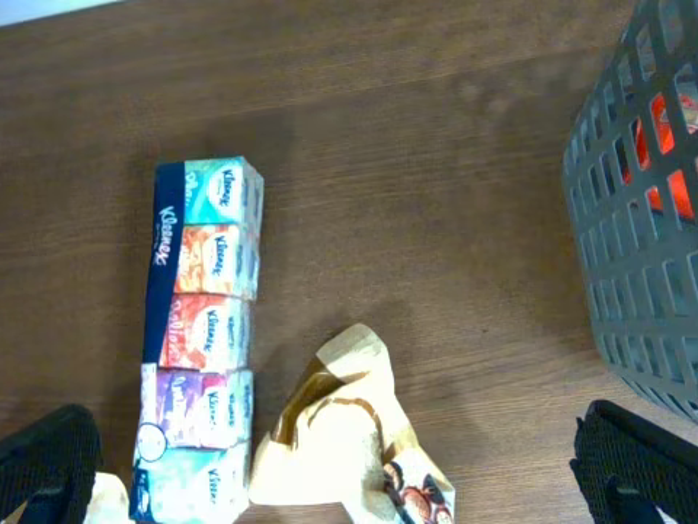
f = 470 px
From the wrist cam's point of view, where is the beige snack wrapper relative to the gripper's aim, horizontally and vertically? (in cm) Reply in plain English. The offset is 0.7 cm to the left and 20.2 cm down.
remaining TCP advance to the beige snack wrapper? (in cm) Reply in plain English. 17.5 cm along the approach axis.
Estimate depth: the multicolour tissue pack at (195,419). (in cm) Reply in plain English. Depth: 33.0 cm.
With respect to the gripper, is the multicolour tissue pack at (195,419) located on the left or on the right? Reply in plain English. Pretty sure it's left.
